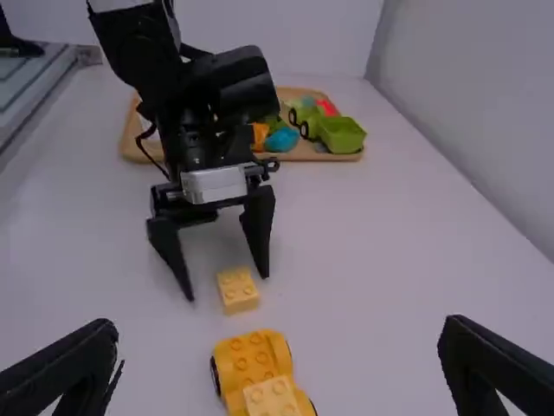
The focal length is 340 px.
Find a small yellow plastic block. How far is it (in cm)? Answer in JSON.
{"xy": [237, 289], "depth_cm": 31.1}
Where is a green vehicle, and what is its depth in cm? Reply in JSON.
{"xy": [339, 132], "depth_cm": 55.5}
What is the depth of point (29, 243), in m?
0.34
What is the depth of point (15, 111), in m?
0.47
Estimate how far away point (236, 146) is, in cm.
28.2
